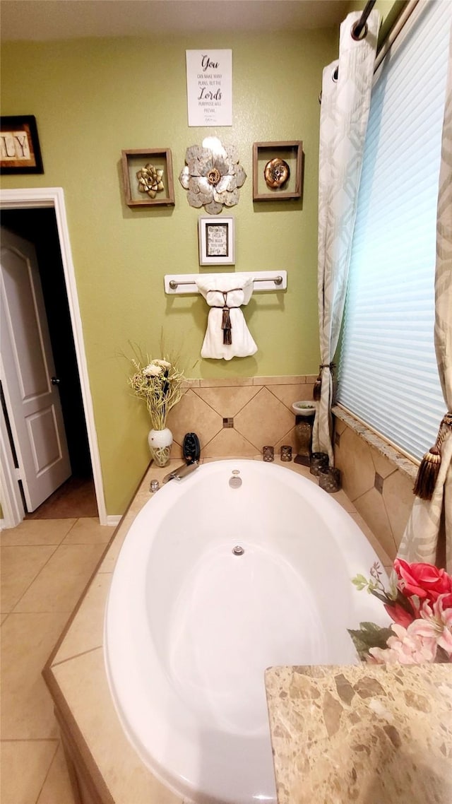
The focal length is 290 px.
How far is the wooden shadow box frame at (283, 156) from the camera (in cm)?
142.8
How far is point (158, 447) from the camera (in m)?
1.63
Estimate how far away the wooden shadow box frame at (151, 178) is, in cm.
144.1
